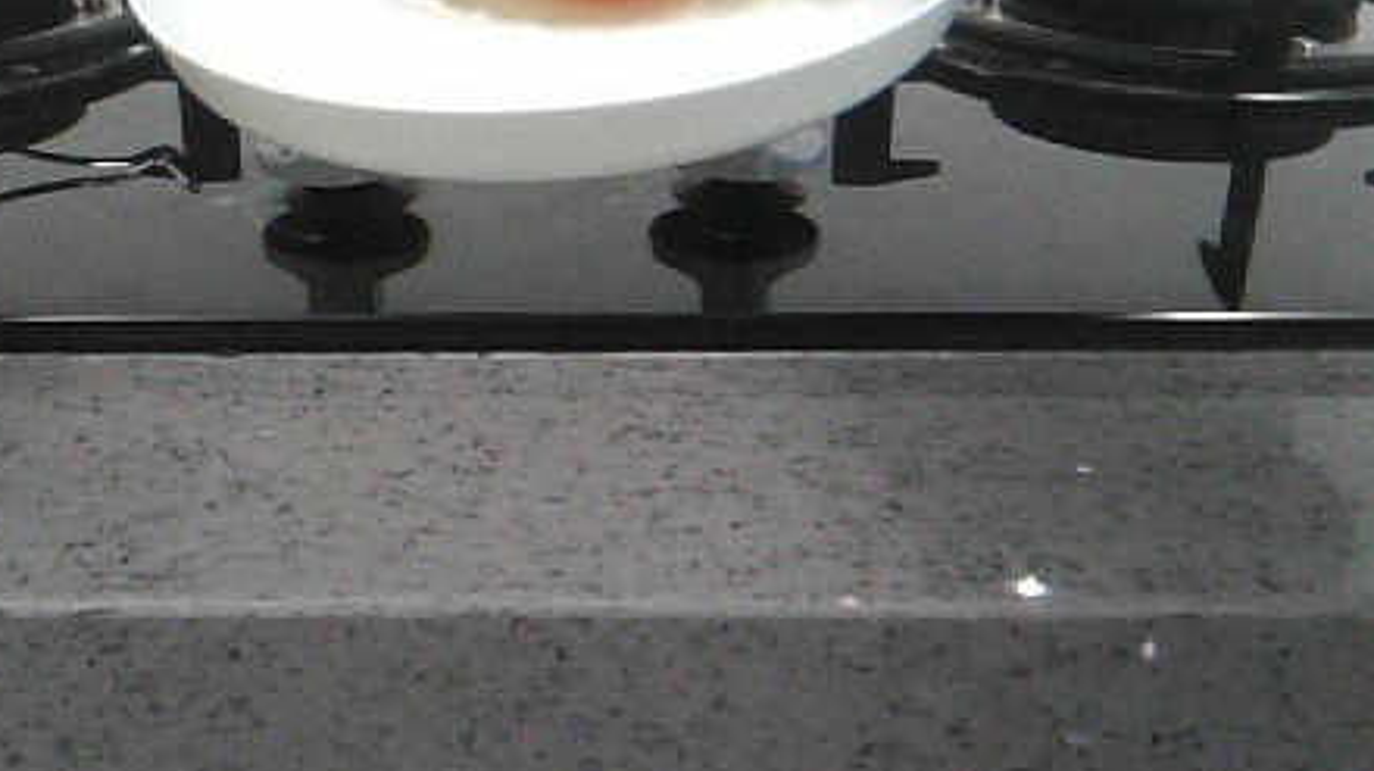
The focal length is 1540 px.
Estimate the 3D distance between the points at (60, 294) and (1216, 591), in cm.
72.9
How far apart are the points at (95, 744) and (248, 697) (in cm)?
2.7
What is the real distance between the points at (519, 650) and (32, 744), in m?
0.079
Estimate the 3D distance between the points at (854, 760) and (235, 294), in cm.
66.8
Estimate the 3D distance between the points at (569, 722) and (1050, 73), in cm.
30.4
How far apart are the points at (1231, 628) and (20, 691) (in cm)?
18.4
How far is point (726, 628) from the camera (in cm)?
23.1
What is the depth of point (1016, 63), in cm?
46.8
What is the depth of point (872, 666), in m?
0.233
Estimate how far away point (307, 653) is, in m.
0.234
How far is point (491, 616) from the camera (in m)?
0.232
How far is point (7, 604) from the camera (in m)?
0.233
